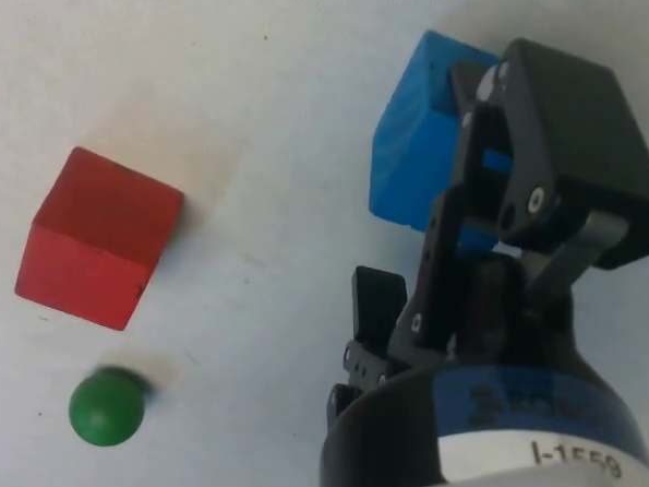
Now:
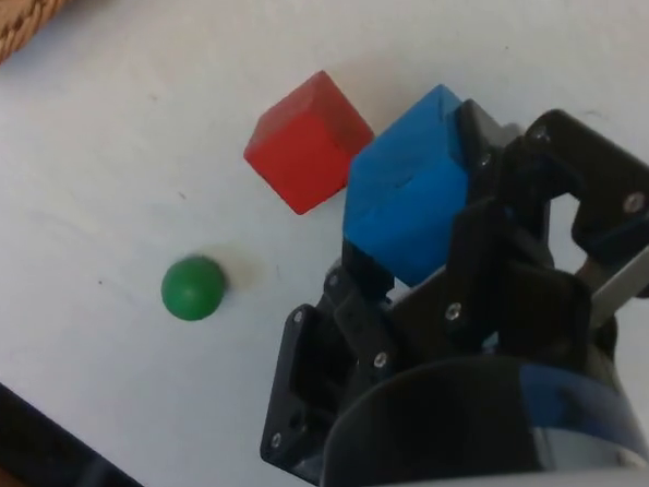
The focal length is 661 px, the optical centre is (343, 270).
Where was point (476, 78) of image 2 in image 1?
[253, 90]
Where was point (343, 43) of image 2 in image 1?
[75, 110]
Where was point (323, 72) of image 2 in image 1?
[78, 149]
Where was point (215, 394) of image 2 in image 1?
[216, 478]
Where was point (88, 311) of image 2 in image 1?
[47, 439]
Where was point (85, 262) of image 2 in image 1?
[9, 401]
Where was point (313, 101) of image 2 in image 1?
[44, 208]
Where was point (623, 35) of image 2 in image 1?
out of view
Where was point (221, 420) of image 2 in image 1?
out of view
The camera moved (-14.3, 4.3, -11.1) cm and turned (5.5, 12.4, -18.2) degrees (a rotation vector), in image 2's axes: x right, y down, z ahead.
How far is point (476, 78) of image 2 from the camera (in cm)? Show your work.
In image 1: (253, 90)
Lens distortion: small
Corrected for the turn = (253, 90) rotated by (-5.5, -12.4, 18.2) degrees = (161, 107)
Shift in x = 161 − 476 = -315 px
Pixels from centre = 161 − 343 = -182 px
Depth = (focal length × move right − pixels from centre × move ahead) ÷ shift = (661 × (-14.3) − (-182) × (-11.1)) ÷ (-315) = (-9452.3 − 2020.2) ÷ (-315) = -11472.5 ÷ (-315) = 36.4 cm
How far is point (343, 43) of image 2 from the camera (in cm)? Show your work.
In image 1: (75, 110)
Lens distortion: small
Corrected for the turn = (75, 110) rotated by (-5.5, -12.4, 18.2) degrees = (-36, 56)
Shift in x = -36 − 343 = -379 px
Pixels from centre = -36 − 343 = -379 px
Depth = (focal length × move right − pixels from centre × move ahead) ÷ shift = (661 × (-14.3) − (-379) × (-11.1)) ÷ (-379) = (-9452.3 − 4206.9) ÷ (-379) = -13659.2 ÷ (-379) = 36.0 cm
